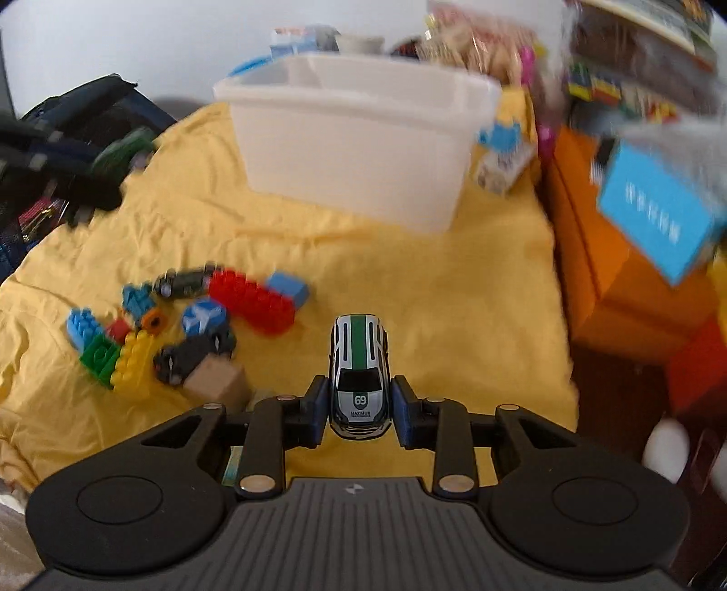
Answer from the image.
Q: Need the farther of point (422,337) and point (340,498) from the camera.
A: point (422,337)
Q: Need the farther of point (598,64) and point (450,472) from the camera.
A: point (598,64)
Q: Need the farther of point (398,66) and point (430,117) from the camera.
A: point (398,66)
